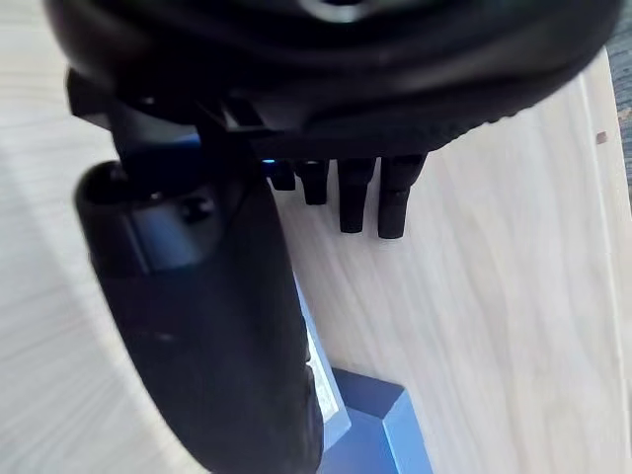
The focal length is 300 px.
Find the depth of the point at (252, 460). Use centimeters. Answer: 7.1
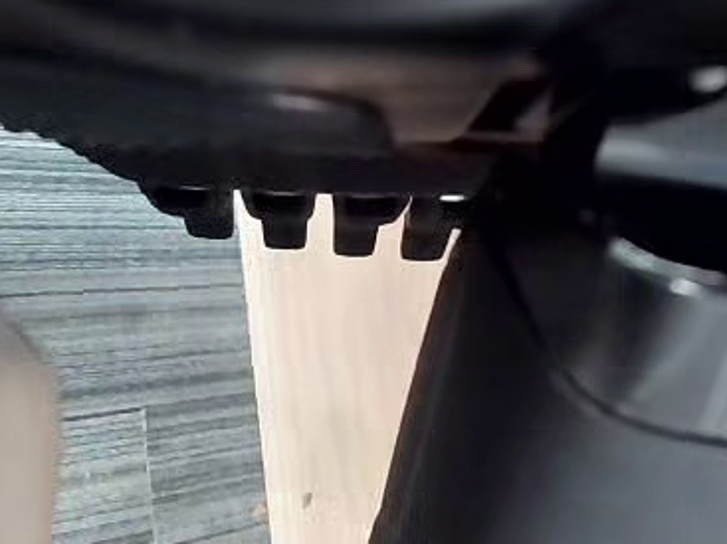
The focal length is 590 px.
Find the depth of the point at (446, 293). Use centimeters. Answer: 6.3
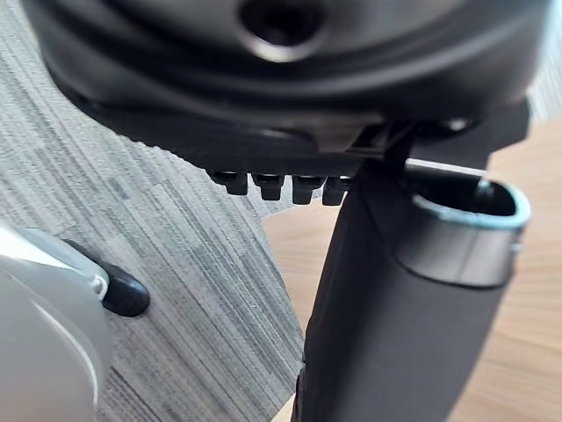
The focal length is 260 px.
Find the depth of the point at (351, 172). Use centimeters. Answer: 7.3
